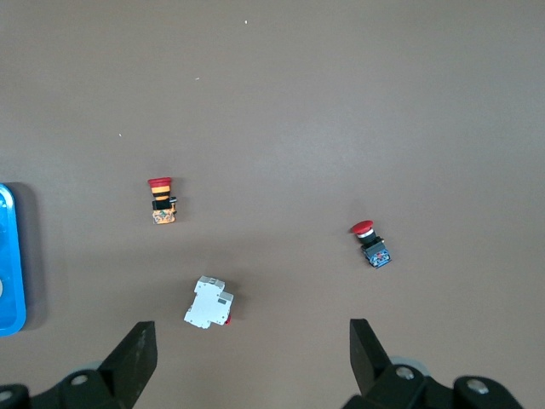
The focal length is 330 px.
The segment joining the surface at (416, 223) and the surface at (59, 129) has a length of 64.9 centimeters.
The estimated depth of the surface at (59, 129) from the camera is 56.9 centimeters.
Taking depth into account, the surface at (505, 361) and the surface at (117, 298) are 71.5 centimeters apart.
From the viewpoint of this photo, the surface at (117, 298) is 58.8 centimeters away.
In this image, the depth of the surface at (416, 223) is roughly 58.2 centimeters.
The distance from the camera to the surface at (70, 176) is 57.4 centimeters.
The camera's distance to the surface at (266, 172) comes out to 57.6 centimeters.
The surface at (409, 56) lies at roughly 56.5 centimeters from the camera.
